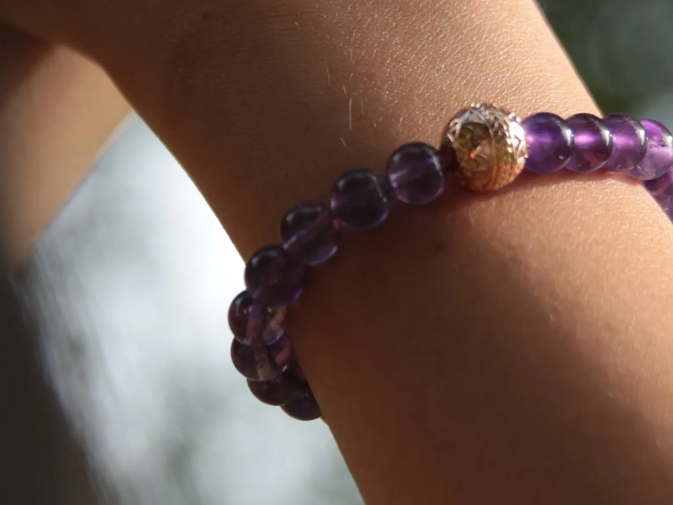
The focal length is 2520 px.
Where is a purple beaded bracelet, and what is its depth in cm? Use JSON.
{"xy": [422, 183], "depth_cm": 33.3}
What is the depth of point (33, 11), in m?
0.381
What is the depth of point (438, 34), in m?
0.353
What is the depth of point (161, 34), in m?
0.357
